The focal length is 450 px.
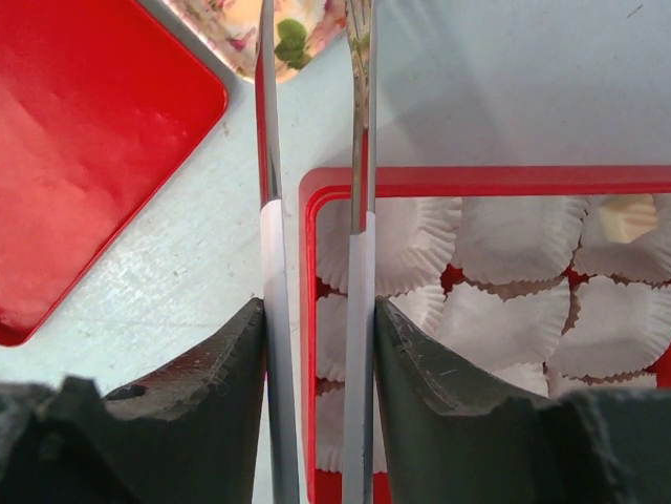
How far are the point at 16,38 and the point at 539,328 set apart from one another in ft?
1.08

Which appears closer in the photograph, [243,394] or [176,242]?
[243,394]

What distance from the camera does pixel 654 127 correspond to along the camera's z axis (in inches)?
10.90

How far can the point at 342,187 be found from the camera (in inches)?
8.19

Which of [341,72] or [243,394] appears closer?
[243,394]

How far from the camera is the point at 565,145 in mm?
273

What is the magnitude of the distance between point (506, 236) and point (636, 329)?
11.1cm

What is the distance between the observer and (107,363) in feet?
0.92

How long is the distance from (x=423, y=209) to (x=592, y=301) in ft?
0.41

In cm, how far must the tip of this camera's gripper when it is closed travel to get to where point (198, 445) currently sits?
8.3

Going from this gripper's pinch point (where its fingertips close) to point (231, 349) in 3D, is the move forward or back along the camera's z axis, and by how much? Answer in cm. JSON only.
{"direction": "back", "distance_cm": 5.0}

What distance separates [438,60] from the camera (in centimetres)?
24.7

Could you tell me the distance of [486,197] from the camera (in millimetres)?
271

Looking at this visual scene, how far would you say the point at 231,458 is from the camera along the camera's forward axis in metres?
0.09

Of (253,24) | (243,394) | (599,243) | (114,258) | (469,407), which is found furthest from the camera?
(599,243)

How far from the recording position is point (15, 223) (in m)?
0.24

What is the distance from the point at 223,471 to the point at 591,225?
0.868ft

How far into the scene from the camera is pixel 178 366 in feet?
0.29

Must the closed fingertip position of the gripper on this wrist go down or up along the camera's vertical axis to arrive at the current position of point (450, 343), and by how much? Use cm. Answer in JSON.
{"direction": "down", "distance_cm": 3.8}

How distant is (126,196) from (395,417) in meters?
0.21

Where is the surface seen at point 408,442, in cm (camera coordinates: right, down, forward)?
(1.4, 3.6, 8.7)

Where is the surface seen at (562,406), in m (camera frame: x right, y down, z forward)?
(0.019, 0.013, 0.038)

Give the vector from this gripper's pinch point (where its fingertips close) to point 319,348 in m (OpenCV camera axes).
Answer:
(-0.005, 0.043, 0.138)

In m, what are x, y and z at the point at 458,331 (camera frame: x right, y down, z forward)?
(0.074, 0.048, 0.276)

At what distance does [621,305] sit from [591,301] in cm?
2.0

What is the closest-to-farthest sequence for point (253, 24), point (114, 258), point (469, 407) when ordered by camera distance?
point (469, 407) < point (253, 24) < point (114, 258)

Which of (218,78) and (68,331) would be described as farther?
(68,331)
